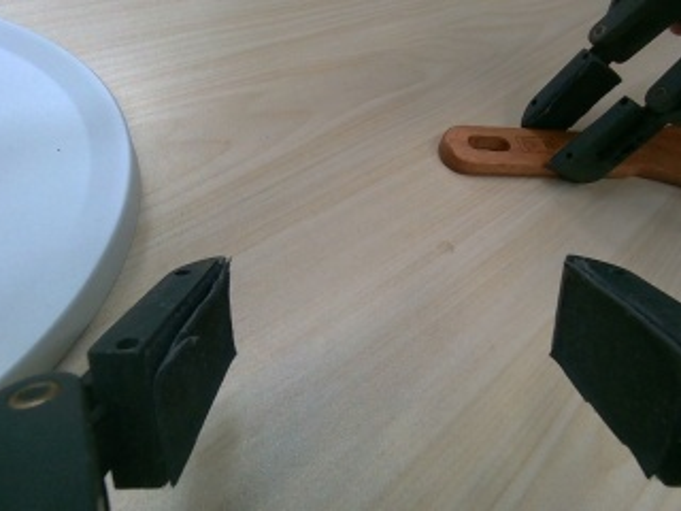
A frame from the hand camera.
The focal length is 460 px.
1. From the camera, how far is the spot at (211,39) in centimeters?
22.7
2. How far off is the spatula @ (492,147) from whoever took this picture in centimeters?
20.7
3. Looking at this photo, what's the depth of the spot at (47,273) in centimeters?
12.6
4. 9 centimetres: is the spot at (460,397) farther than that from the camera? Yes or no?
Yes.
5. Check: the spot at (198,96) nearer than 9 centimetres to camera? Yes or no?
No.
